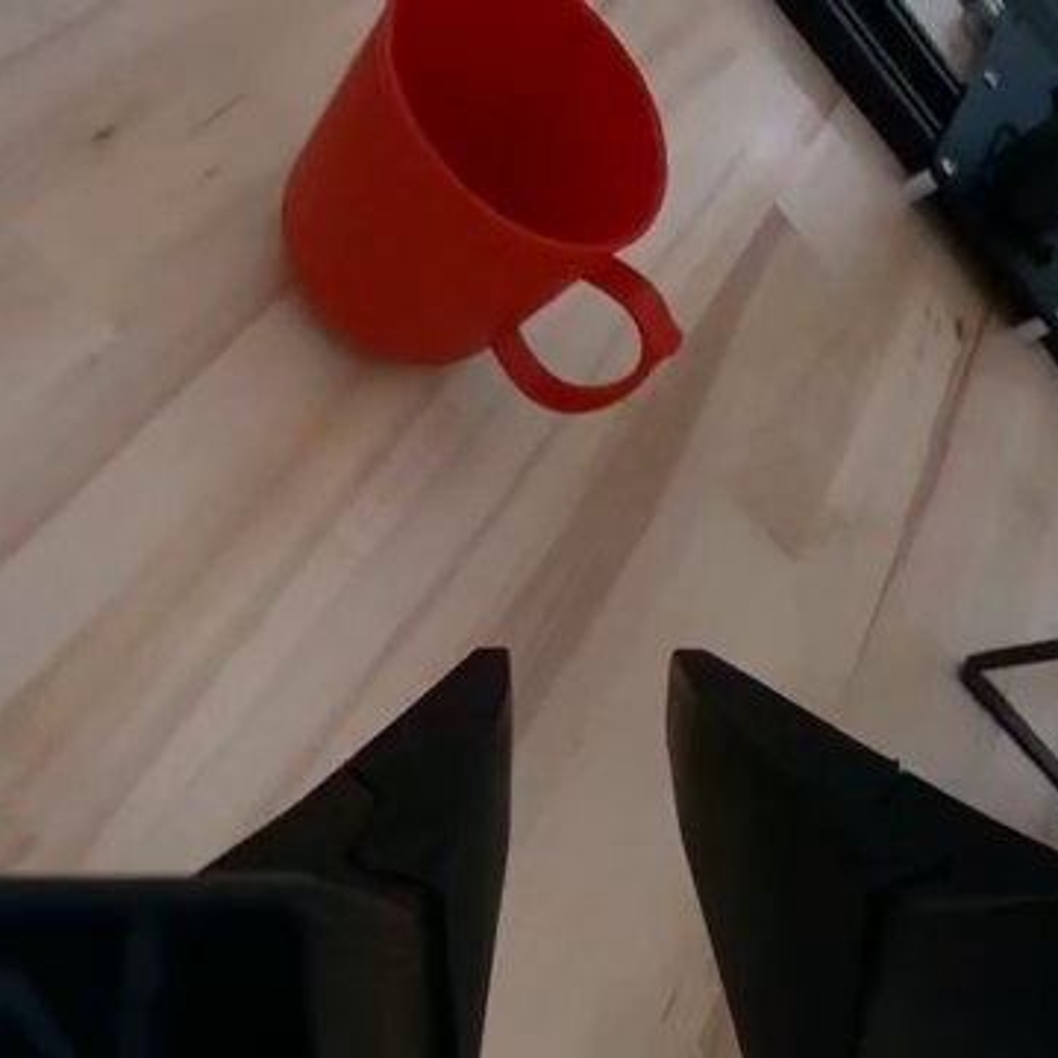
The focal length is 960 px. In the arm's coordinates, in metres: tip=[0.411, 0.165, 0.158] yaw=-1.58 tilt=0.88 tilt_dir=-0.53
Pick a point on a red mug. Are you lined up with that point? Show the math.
Red mug: at (518, 107)
Spot straight below the gripper: (221, 827)
Gap right in the image ≈ 0.048 m
Gap up in the image ≈ 0.207 m
Image right, in the arm's axes = (cos(yaw), sin(yaw)) = (cos(-1.58), sin(-1.58)) = (-0.009, -1.000)
Image up, in the arm's axes = (-sin(yaw), cos(yaw)) = (1.000, -0.009)
Move = gap right × image right + gap up × image up = 0.048 × (-0.009, -1.000) + 0.207 × (1.000, -0.009) = (0.207, -0.050) m
Goal = tip + move = (0.411, 0.165) + (0.207, -0.050) = (0.618, 0.115) m
Distance to move = √(0.207² + (-0.050)²) = 0.213 m
Lined up (within 0.02 m)? 0.213 ≥ 0.02, so no
